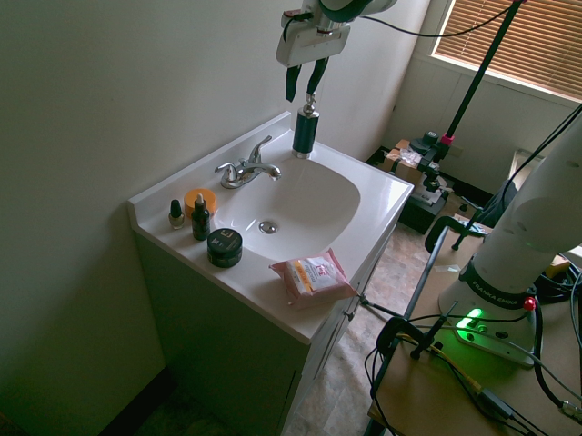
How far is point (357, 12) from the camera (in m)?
0.58
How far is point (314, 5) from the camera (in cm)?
69.5
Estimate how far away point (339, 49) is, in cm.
83.6
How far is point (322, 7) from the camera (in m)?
0.60
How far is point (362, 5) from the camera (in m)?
0.57
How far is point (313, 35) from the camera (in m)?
0.73
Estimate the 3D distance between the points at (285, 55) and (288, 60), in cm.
1.0
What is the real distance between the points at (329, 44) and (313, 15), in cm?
9.8
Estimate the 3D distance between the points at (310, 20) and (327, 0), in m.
0.14
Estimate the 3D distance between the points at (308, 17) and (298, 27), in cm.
3.3
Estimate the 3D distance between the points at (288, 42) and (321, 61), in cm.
15.1
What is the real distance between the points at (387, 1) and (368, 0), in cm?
9.7
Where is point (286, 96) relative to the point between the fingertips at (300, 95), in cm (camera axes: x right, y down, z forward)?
-3.3, 1.3, -3.2
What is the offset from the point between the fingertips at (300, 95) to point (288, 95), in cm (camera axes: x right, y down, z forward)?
-2.9, 1.3, -3.9
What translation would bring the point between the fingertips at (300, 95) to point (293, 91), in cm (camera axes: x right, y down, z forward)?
-1.8, 0.8, -5.4
